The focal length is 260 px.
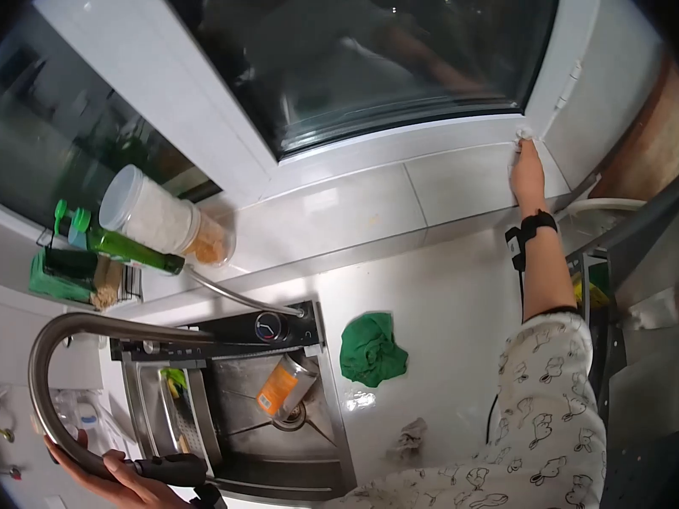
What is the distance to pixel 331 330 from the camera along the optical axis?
1.514ft

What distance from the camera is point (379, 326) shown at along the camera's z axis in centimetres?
42.7

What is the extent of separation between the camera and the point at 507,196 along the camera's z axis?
15.44 inches

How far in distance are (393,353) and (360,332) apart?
0.228 ft

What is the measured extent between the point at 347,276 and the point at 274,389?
326mm

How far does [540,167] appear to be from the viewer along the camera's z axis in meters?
0.322

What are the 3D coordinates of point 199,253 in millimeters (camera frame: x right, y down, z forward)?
(-236, -4, 393)

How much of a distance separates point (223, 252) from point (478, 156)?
1.616 ft

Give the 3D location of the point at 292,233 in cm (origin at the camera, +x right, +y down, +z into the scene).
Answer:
(-8.0, -3.6, 43.8)

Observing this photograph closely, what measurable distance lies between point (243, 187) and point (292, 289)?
0.218 m

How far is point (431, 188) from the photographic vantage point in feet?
1.356

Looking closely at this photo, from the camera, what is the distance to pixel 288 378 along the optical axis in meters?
0.544

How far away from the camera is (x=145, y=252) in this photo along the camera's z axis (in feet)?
1.191

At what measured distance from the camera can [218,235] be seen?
411mm

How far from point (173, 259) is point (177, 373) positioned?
43.4cm

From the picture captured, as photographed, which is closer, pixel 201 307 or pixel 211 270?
pixel 211 270

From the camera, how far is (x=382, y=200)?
0.424 meters

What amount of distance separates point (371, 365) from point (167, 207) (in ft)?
1.294

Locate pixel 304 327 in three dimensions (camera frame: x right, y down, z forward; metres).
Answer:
(-0.059, 0.126, 0.434)
